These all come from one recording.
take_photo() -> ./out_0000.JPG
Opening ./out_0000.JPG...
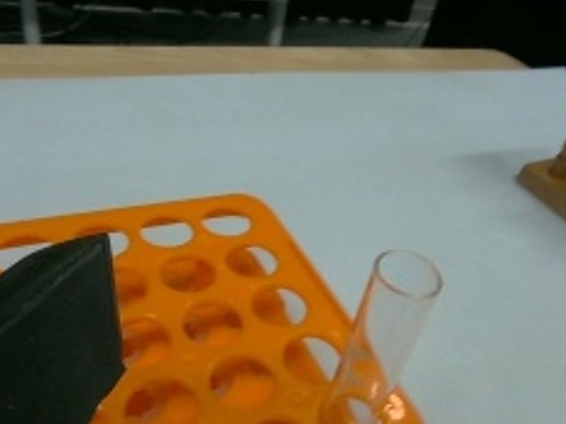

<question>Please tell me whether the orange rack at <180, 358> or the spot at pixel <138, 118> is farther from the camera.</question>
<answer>That would be the spot at pixel <138, 118>.</answer>
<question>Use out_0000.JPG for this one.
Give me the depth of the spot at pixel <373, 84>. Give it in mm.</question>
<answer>Roughly 458 mm from the viewpoint.</answer>
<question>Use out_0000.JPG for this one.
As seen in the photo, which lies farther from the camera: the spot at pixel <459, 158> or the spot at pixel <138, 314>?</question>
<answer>The spot at pixel <459, 158>, it's more distant.</answer>
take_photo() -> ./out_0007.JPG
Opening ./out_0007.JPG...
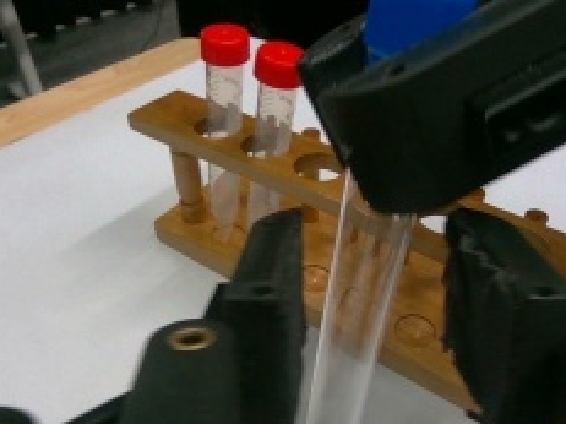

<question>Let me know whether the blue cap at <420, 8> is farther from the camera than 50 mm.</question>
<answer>yes</answer>
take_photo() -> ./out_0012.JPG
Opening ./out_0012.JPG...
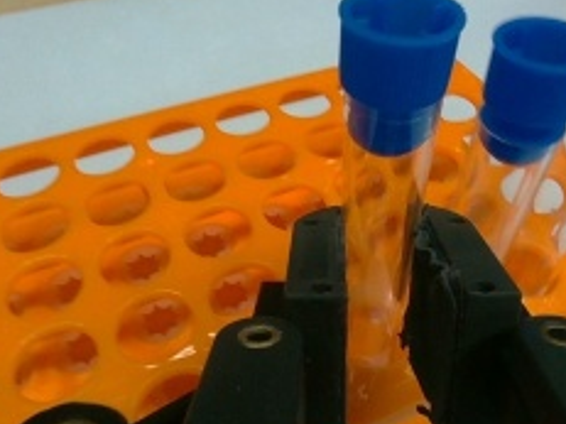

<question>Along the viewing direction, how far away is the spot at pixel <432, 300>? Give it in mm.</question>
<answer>I'd estimate 82 mm.</answer>
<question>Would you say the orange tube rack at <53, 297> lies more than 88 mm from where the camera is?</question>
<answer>yes</answer>
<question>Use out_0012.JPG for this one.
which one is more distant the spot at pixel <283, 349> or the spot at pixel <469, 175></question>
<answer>The farther one is the spot at pixel <469, 175>.</answer>
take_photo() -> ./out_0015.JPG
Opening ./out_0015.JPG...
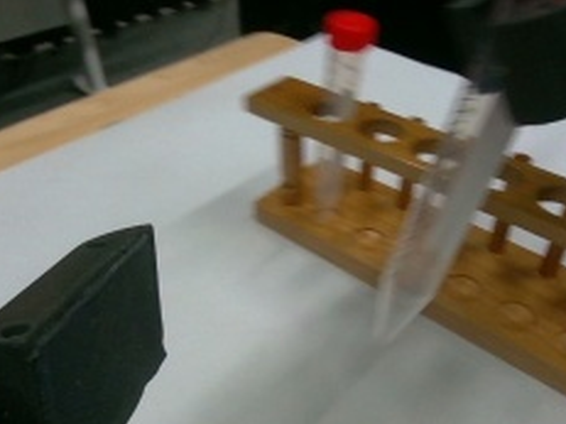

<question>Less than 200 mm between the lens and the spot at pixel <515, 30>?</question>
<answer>yes</answer>
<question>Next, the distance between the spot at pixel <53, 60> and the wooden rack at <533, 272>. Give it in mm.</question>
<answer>approx 2158 mm</answer>
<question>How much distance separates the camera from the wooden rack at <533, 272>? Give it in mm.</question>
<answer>Maybe 274 mm.</answer>
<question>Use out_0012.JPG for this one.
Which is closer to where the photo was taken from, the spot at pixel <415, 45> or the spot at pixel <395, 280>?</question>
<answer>I'd say the spot at pixel <415, 45>.</answer>
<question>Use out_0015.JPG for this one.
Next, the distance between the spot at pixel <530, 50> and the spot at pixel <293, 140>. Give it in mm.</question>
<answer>Approximately 203 mm.</answer>
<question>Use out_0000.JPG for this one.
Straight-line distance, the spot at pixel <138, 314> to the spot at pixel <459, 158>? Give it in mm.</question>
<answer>I'd say 286 mm.</answer>
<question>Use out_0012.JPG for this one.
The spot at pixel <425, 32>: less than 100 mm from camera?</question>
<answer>yes</answer>
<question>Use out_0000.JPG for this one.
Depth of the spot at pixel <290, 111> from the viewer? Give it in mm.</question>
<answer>It's 390 mm away.</answer>
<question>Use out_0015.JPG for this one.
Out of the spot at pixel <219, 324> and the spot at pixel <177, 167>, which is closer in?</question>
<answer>The spot at pixel <219, 324>.</answer>
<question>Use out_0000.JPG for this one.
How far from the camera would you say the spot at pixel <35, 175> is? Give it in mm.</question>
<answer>About 282 mm.</answer>
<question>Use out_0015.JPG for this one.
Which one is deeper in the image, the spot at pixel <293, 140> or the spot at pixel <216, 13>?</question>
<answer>Probably the spot at pixel <216, 13>.</answer>
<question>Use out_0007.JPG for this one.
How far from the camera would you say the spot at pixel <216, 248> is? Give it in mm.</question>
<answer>The camera is 300 mm from the spot at pixel <216, 248>.</answer>
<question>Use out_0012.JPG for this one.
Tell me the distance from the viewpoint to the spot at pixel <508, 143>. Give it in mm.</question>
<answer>It's 85 mm away.</answer>
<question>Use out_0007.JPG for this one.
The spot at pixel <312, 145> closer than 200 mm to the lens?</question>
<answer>no</answer>
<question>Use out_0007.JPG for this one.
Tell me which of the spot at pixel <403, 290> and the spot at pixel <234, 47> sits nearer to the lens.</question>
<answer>The spot at pixel <234, 47> is closest.</answer>
